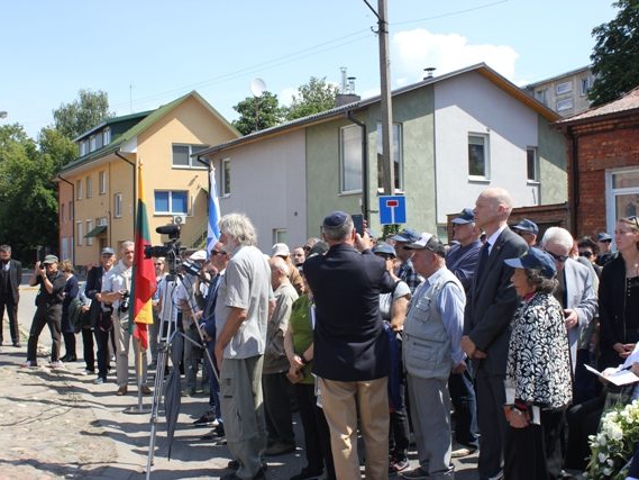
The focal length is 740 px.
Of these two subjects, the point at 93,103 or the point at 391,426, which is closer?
the point at 391,426

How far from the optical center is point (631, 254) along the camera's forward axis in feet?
20.5

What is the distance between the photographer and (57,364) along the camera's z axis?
12.2m

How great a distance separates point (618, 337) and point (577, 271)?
70 cm

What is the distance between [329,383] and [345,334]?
0.40m

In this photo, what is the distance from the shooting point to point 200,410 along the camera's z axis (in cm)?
902

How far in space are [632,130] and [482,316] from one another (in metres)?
11.7

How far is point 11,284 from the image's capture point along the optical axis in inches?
559

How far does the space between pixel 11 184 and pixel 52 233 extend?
5589mm

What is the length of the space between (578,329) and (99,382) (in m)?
7.22

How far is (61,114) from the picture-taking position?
73090 millimetres

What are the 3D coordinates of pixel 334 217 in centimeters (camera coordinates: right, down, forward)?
(11, -16, 532)

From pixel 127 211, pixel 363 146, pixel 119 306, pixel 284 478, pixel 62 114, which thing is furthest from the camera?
pixel 62 114

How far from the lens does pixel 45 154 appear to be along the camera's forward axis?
197 feet

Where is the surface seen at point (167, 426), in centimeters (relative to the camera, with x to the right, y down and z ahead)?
(-135, 166, 655)

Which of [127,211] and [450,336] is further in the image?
[127,211]

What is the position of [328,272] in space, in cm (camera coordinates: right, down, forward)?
(6, 23, 522)

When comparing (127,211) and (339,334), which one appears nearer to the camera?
(339,334)

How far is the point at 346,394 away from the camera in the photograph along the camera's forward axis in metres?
5.29

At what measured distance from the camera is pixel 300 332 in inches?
247

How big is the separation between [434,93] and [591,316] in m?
18.9

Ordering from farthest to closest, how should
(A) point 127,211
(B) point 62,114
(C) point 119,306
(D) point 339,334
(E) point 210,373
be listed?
(B) point 62,114
(A) point 127,211
(C) point 119,306
(E) point 210,373
(D) point 339,334

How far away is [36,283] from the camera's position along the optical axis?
40.5 feet
